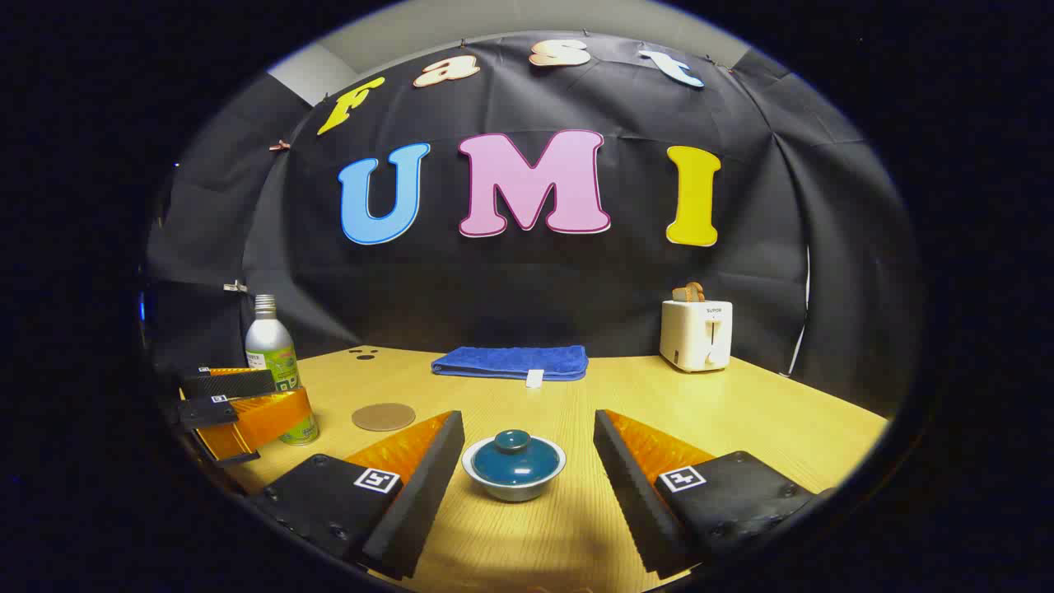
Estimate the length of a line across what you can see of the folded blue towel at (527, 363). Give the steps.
Actual size ≈ 37.9 cm
Edges: (431, 365), (588, 363)
Size in pixels = √((588 − 431)² + (365 − 363)²) = 157 px
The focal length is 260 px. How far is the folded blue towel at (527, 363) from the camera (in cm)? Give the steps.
Depth = focal length × actual size ÷ size in pixels = 260 × 37.9 ÷ 157 = 62.8 cm
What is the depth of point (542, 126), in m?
0.575
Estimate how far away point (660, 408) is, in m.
0.359
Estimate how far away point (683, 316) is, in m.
0.523
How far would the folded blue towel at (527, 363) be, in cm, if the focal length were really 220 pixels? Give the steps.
Depth = focal length × actual size ÷ size in pixels = 220 × 37.9 ÷ 157 = 53.1 cm
